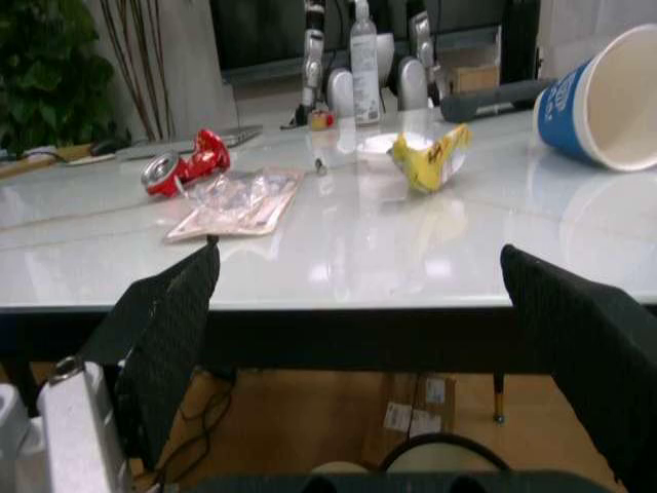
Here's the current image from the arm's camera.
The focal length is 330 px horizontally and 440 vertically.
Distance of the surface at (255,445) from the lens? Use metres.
The camera is 1.147 metres from the surface at (255,445).
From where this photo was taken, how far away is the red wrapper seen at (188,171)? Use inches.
17.5 inches or so.
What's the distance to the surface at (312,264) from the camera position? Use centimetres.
It's 22.6 centimetres away.
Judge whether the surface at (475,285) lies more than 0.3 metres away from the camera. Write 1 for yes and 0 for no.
0
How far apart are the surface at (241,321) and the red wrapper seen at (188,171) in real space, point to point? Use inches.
It comes to 11.8 inches.
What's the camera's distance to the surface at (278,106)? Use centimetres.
About 255.6 centimetres.
